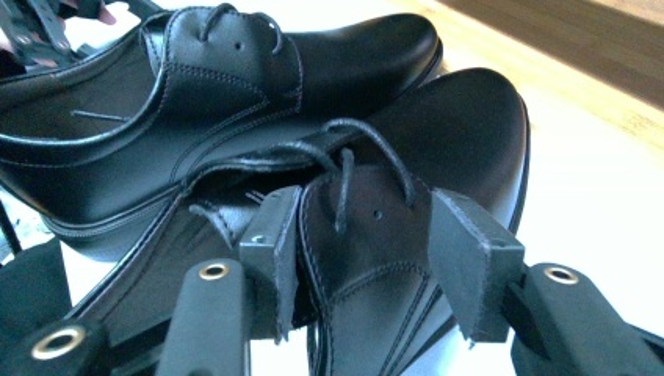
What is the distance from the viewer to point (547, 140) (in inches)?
8.80

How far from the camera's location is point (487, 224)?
0.077 metres

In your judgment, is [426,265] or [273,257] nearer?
[273,257]

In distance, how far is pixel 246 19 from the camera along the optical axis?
0.549 feet

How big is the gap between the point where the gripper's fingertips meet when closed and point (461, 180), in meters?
0.056

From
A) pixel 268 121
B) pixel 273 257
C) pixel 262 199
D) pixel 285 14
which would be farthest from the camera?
pixel 285 14

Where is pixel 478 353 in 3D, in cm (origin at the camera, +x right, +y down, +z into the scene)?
(7.0, 7.7, 15.9)

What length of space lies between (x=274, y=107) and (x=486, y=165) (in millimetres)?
111

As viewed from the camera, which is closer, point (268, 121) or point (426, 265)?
point (426, 265)

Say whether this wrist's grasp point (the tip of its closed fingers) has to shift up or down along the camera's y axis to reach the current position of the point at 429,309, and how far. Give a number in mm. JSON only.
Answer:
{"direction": "down", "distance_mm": 33}

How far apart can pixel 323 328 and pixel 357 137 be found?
0.216ft

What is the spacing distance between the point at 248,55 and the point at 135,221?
0.371 feet

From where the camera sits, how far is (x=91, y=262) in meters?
0.214

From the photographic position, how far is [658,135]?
0.213 meters

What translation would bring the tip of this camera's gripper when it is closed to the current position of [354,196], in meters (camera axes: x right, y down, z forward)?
(-0.001, -0.006, 0.000)

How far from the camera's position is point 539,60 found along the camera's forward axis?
0.266 metres

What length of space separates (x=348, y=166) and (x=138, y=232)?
14.9 cm

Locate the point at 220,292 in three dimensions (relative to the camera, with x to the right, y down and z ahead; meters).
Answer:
(-0.020, 0.018, 0.060)

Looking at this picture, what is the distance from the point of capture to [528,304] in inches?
2.44

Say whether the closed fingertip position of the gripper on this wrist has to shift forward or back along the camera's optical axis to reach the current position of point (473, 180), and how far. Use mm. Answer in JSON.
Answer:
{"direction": "forward", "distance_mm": 36}

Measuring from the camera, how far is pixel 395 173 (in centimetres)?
12.3

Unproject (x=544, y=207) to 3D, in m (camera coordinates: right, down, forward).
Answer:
(0.126, 0.011, 0.200)

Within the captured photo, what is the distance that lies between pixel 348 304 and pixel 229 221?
4.2 cm

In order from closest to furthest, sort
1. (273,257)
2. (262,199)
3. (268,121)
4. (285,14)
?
1. (273,257)
2. (262,199)
3. (268,121)
4. (285,14)

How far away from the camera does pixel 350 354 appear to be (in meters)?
0.104

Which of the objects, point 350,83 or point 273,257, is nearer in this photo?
point 273,257

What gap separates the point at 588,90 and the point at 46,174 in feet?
1.111
